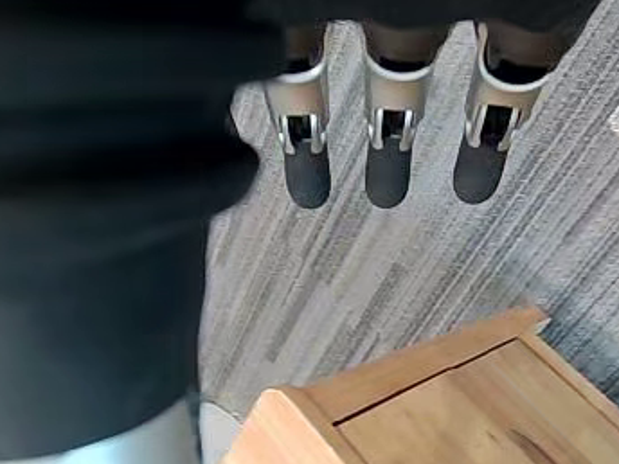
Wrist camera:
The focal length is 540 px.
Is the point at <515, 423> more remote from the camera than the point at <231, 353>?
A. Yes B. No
B
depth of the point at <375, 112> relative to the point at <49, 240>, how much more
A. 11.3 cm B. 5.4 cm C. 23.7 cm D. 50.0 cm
A
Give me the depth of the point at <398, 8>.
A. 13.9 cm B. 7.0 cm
B
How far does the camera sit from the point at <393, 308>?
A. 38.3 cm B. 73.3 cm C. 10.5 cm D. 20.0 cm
B
